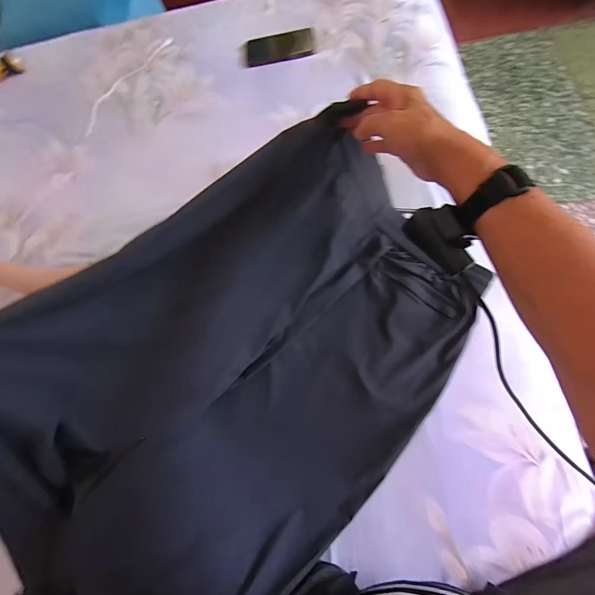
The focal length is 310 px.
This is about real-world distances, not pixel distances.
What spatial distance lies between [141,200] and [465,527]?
0.777 meters

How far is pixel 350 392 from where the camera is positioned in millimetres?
481

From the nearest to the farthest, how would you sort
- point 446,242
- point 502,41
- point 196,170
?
point 446,242, point 196,170, point 502,41

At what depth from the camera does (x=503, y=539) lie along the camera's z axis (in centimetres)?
40.3

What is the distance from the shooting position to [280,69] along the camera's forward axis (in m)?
0.676

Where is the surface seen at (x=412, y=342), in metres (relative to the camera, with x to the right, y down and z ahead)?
(0.178, 0.070, 0.483)

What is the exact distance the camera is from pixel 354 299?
0.515m

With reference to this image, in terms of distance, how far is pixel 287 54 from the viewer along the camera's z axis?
0.682 meters

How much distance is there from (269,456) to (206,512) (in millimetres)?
103

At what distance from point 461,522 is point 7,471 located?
566 millimetres

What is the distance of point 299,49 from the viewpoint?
0.679 meters

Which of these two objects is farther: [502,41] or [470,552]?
[502,41]

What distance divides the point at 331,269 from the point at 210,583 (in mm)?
431

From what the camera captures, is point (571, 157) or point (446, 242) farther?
point (571, 157)

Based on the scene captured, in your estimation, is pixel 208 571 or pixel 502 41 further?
pixel 502 41

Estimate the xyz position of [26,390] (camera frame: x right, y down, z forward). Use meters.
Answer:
(-0.302, 0.104, 0.348)

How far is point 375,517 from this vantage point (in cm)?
43.2

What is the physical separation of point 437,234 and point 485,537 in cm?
40.7

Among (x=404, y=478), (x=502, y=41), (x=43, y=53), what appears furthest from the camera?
(x=502, y=41)

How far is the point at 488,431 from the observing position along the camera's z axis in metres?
0.439

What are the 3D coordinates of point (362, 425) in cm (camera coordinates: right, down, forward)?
(9.6, 19.0, 46.4)

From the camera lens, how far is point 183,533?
397mm

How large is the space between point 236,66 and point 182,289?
1.873 feet
